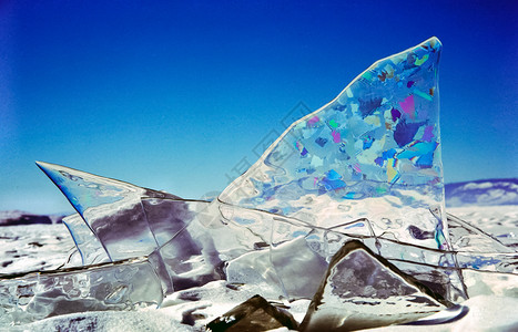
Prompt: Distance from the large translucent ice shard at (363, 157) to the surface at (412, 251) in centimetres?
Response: 24.6 centimetres.

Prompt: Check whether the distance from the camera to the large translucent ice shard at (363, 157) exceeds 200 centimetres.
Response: No.

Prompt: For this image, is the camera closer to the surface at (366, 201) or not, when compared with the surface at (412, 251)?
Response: No.

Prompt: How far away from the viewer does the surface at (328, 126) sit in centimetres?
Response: 108.7 centimetres.

